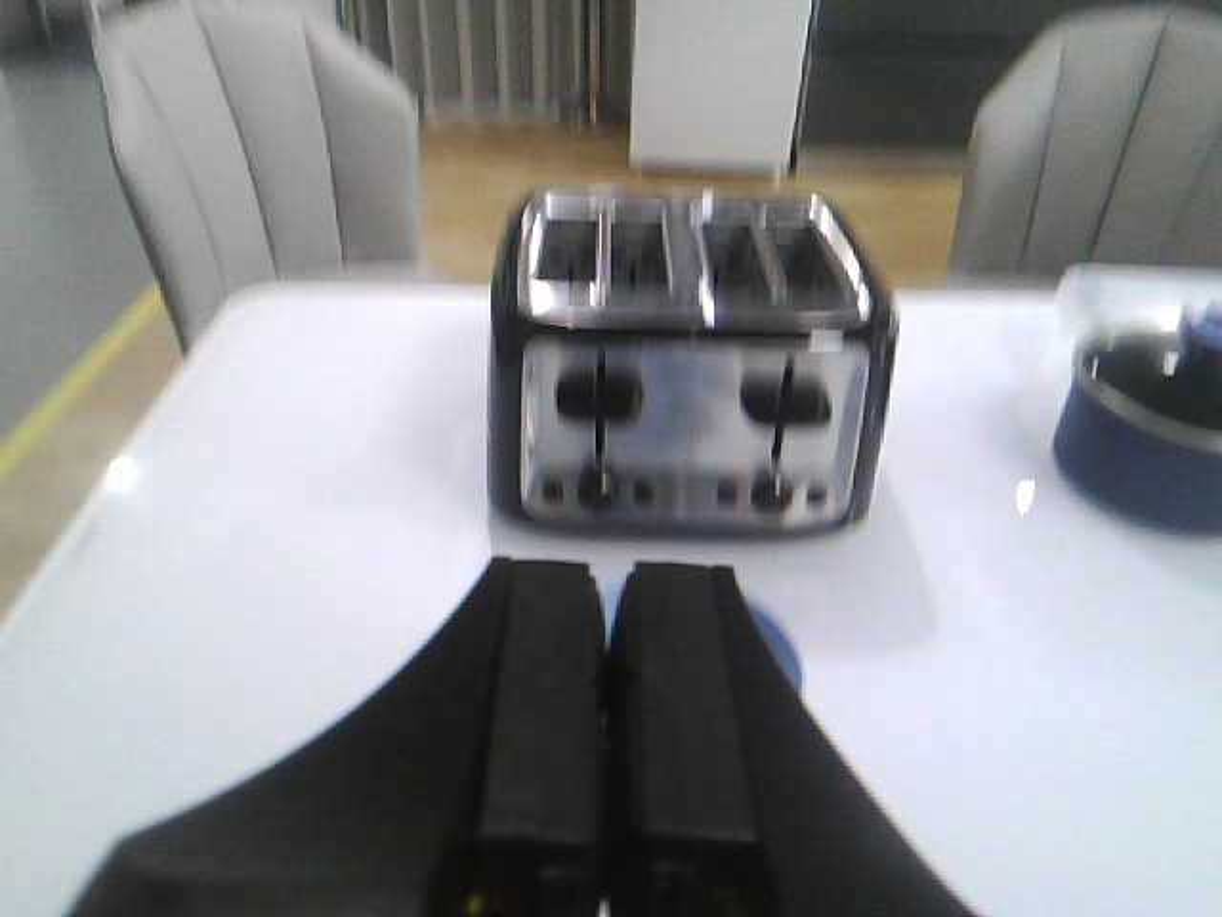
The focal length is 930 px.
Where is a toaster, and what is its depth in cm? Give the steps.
Location: (694, 348)
Edge pixels: (491, 355), (890, 367)
Size in the image = sqrt((890 - 491)^2 + (367 - 355)^2) = 399 px
Real size: about 24.4 cm
Depth = focal length * real size / size in the image = 930 * 24.4 / 399 = 56.9 cm
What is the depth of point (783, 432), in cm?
59.5
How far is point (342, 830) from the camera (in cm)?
6.4
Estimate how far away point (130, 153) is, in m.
1.331
